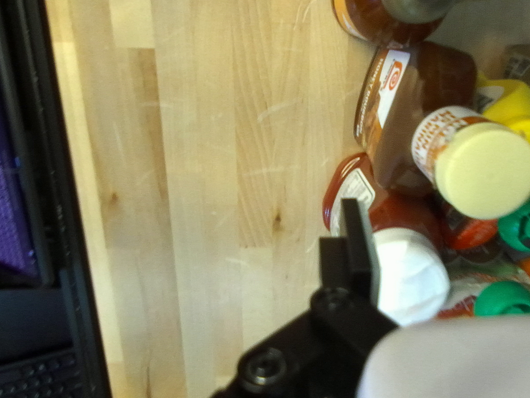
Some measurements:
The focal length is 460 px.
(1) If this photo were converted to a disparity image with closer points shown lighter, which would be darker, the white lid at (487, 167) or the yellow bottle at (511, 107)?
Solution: the yellow bottle
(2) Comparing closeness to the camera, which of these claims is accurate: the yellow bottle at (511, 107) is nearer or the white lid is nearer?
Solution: the white lid is nearer
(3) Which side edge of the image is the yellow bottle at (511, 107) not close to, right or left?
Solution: left
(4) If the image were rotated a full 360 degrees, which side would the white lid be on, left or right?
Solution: right
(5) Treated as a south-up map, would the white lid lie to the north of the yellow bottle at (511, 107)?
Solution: yes
